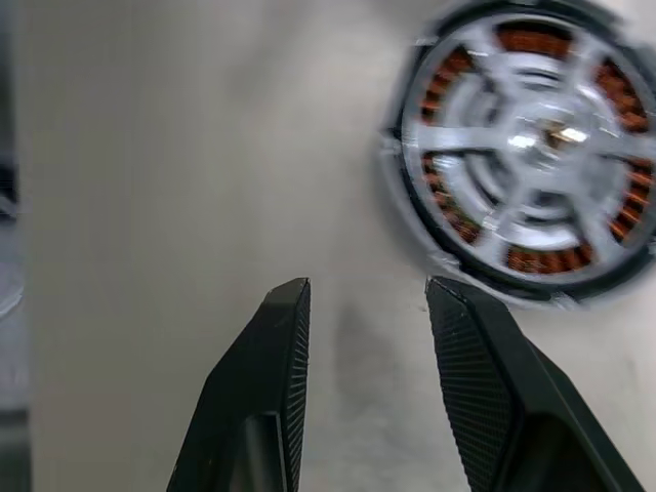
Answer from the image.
Compare the spot at pixel (271, 128) with the spot at pixel (250, 396): which one is closer to the camera? the spot at pixel (250, 396)
What depth does the camera see the spot at pixel (544, 122) at? about 0.119 m
dist the spot at pixel (250, 396) to the spot at pixel (377, 374)? about 0.065 m
How far does the spot at pixel (386, 267) lie from the point of view of this shot? about 0.128 m
What's the distance from my viewpoint to the spot at pixel (220, 53)? about 0.132 m
how far away is the spot at pixel (220, 53) from the spot at pixel (311, 260) about 0.075 m
Guess how far the spot at pixel (377, 374) is from the lens. about 0.117 m
How far into the scene is the spot at pixel (311, 260), counting from the camera? about 0.127 m
